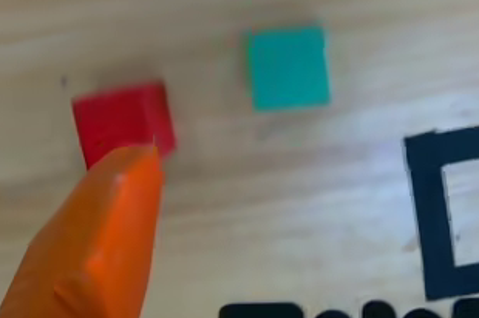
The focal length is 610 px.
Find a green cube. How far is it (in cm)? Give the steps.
Location: (288, 67)
Opposite edges: (284, 26), (290, 108)
Apparent size = √((290 - 284)² + (108 - 26)²) = 82 px
Real size ≈ 4.1 cm
Depth = focal length × real size / apparent size = 610 × 4.1 / 82 = 30.5 cm
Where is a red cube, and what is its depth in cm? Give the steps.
Location: (122, 122)
Opposite edges: (77, 134), (170, 116)
Apparent size = √((170 - 77)² + (134 - 116)²) = 95 px
Real size ≈ 5.1 cm
Depth = focal length × real size / apparent size = 610 × 5.1 / 95 = 32.7 cm
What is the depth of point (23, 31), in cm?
34.9
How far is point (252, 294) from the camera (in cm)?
37.0
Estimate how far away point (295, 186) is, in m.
0.358
